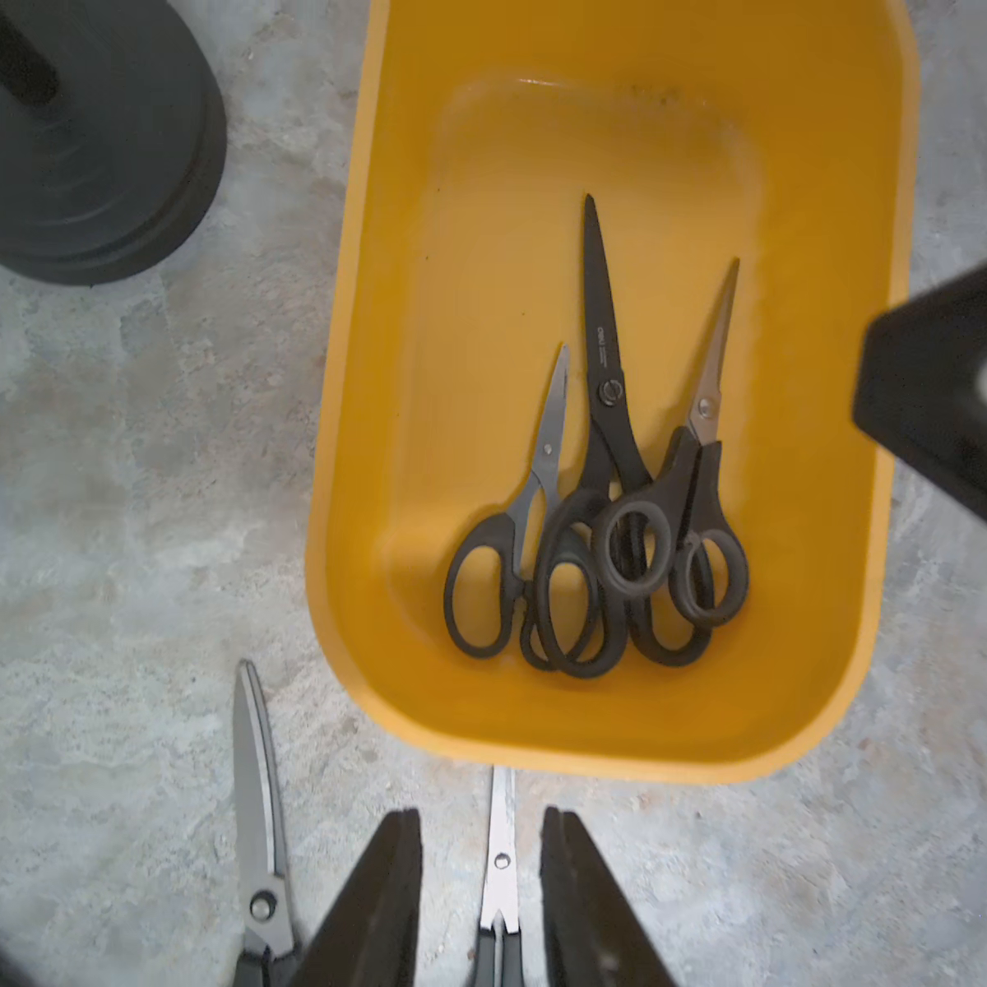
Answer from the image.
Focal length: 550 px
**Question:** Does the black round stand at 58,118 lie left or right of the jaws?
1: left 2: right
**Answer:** 1

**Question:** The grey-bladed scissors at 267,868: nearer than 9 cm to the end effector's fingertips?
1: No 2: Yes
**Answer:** 1

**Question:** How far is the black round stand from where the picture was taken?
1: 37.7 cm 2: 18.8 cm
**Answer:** 2

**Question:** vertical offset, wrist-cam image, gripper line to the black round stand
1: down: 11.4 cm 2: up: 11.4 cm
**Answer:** 2

